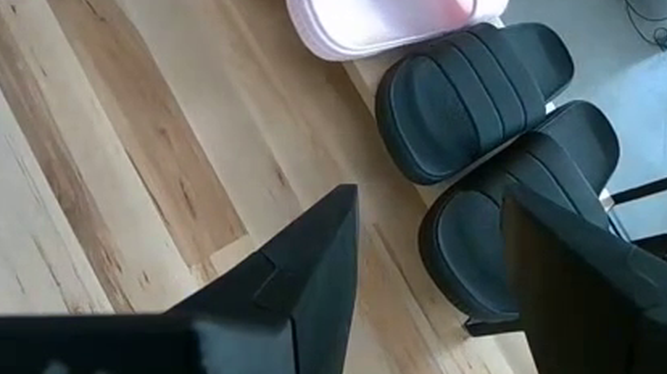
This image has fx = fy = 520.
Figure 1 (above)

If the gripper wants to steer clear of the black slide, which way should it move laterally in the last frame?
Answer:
left
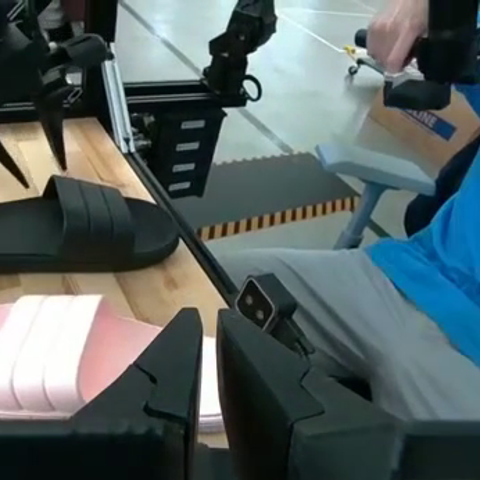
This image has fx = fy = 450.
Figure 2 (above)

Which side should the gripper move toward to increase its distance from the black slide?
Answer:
right
